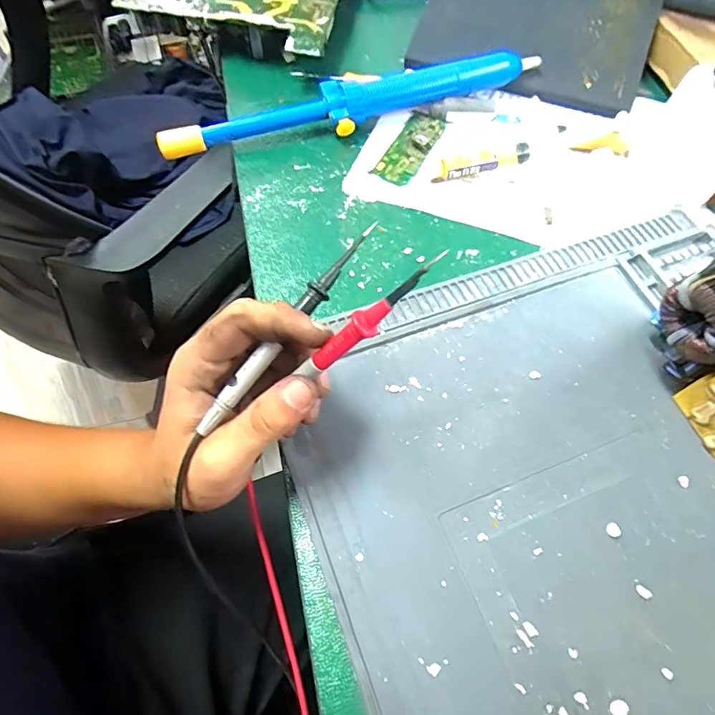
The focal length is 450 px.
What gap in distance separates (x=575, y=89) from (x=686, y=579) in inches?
15.60

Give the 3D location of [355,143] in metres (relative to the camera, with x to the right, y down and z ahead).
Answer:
(-0.002, -0.181, 0.383)

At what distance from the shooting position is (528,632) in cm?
22.3

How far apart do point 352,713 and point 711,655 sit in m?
0.177

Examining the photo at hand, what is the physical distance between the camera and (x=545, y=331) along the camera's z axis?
30.2 centimetres

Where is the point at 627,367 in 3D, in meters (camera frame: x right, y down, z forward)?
(0.175, 0.006, 0.293)

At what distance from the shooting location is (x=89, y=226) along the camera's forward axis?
47.8 cm

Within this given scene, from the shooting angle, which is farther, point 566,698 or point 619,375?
point 619,375

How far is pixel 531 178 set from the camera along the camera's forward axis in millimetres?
361

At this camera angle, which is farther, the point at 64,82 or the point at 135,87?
the point at 64,82

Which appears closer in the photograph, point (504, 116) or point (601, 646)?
point (601, 646)

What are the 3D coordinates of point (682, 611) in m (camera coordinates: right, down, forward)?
(0.165, 0.129, 0.230)

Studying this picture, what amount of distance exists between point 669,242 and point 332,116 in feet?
0.910

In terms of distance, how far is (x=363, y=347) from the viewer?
28.9cm

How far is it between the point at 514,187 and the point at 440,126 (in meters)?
0.090

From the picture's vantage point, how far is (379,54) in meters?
0.462

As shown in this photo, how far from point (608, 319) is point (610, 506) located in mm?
125

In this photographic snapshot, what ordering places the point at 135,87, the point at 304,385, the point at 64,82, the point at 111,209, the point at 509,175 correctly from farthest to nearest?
the point at 64,82 > the point at 135,87 > the point at 111,209 > the point at 509,175 > the point at 304,385

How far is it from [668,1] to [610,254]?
0.294 m

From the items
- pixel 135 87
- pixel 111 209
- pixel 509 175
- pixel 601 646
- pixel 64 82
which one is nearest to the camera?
pixel 601 646

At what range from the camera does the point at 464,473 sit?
0.258m

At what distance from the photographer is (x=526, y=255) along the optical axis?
1.091 feet

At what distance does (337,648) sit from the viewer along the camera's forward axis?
0.721 feet
